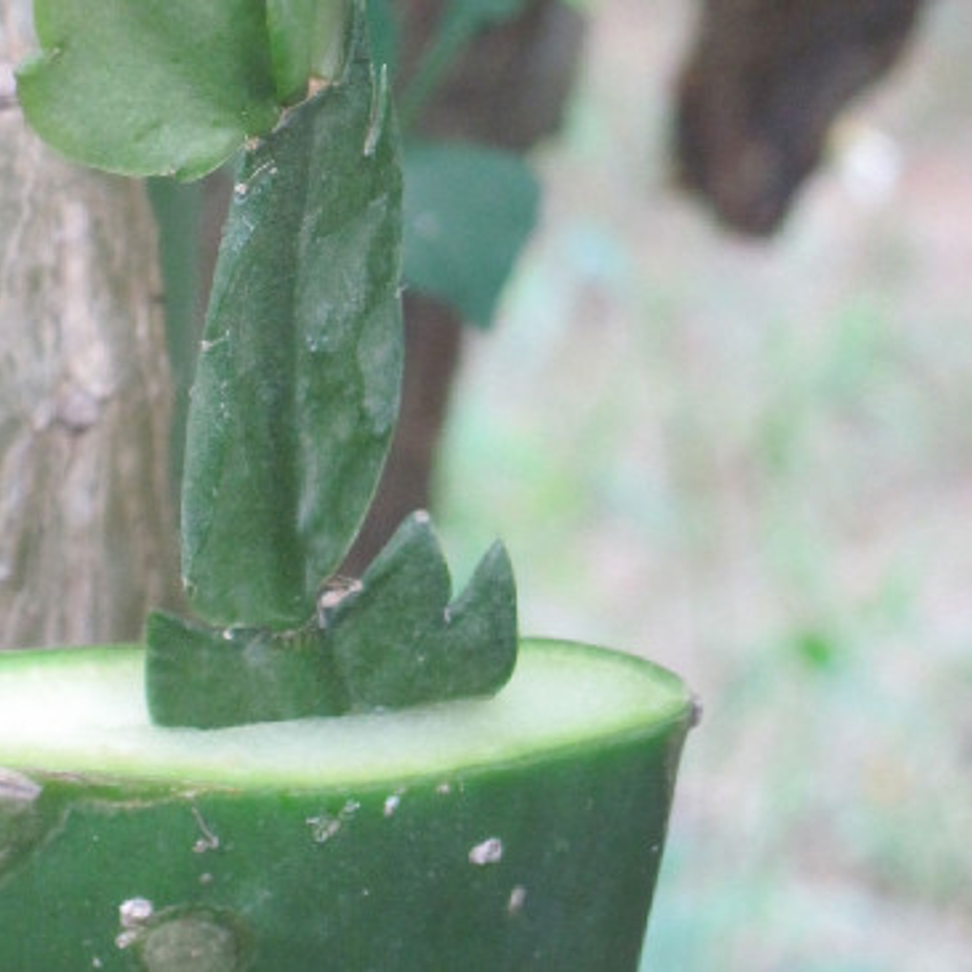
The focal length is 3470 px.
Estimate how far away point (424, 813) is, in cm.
26.1
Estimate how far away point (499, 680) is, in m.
0.27
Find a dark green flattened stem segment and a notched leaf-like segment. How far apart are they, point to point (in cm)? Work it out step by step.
Dark green flattened stem segment: at (241, 842), depth ≈ 25.9 cm
Notched leaf-like segment: at (294, 363), depth ≈ 26.4 cm
Offset across the image ≈ 3.6 cm
Depth offset = 26.4 − 25.9 = 0.5 cm
Total distance = √(offset across the image² + depth offset²) = √(3.6² + 0.5²) = 3.6 cm
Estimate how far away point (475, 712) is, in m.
0.27
